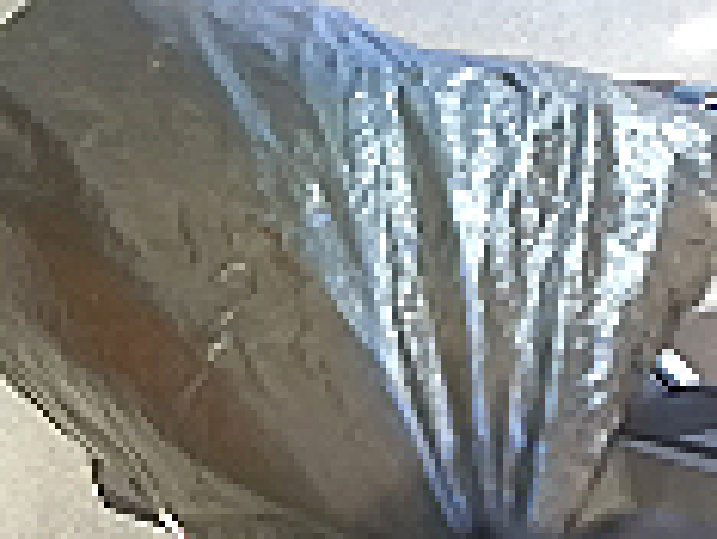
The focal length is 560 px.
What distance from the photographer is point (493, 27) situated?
929mm

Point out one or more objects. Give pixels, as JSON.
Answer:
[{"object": "bag", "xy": [235, 290]}]

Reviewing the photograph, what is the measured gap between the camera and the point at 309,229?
0.126 metres

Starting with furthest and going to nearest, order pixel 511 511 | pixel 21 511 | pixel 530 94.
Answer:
pixel 21 511
pixel 530 94
pixel 511 511

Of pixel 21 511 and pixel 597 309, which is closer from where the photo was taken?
pixel 597 309

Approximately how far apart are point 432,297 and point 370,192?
0.092 feet

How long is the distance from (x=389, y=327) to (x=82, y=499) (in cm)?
69.2

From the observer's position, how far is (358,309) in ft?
0.397

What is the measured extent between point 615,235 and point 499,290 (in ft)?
0.129

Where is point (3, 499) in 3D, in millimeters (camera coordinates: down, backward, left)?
(267, -608, 412)

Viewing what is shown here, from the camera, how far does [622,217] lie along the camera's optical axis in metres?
0.151

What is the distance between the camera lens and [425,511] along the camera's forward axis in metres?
0.116

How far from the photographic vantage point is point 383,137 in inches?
5.40

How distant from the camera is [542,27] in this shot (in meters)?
0.973

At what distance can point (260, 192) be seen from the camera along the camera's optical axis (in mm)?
130

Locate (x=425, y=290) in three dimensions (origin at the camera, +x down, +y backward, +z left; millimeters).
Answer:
(5, -127, -15)

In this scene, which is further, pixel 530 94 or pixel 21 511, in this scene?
pixel 21 511

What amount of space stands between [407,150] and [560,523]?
91mm
